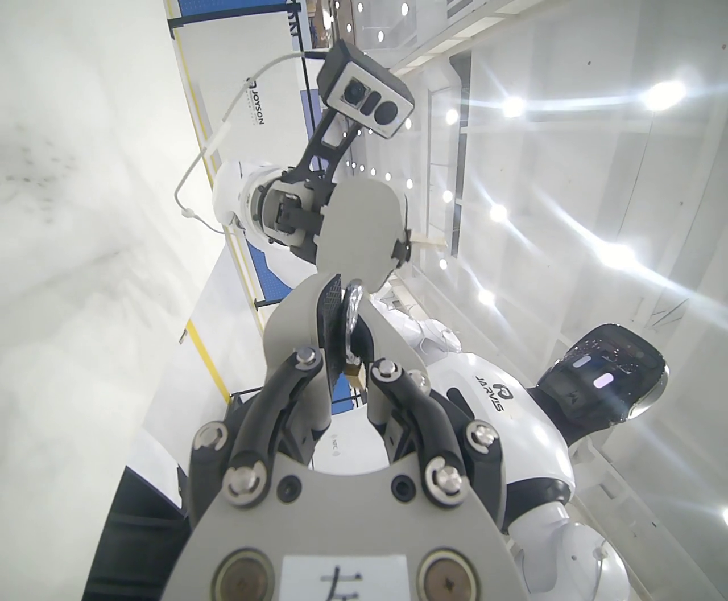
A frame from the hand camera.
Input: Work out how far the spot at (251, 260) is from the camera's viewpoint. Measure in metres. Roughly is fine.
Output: 3.71m
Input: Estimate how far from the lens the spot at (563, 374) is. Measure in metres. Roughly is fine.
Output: 0.54m
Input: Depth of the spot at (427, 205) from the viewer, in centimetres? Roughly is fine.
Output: 563cm
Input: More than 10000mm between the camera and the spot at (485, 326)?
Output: no
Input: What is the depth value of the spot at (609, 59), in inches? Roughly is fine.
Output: 107in
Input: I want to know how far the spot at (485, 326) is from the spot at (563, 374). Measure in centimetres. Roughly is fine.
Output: 526cm
